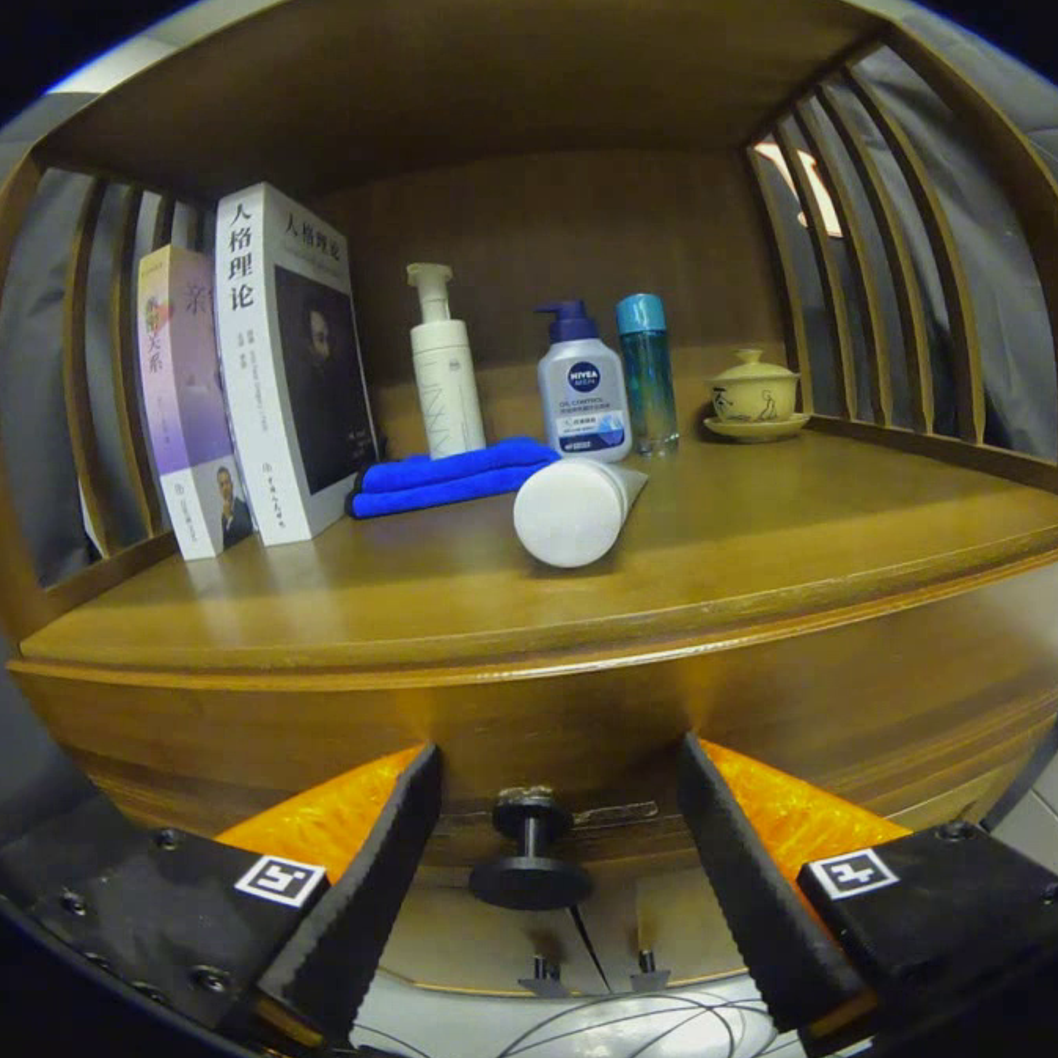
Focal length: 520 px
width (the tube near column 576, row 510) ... 3.7 cm
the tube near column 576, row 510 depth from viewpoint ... 16.7 cm
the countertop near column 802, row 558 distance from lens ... 15.9 cm
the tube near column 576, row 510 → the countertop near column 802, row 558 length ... 7.8 cm
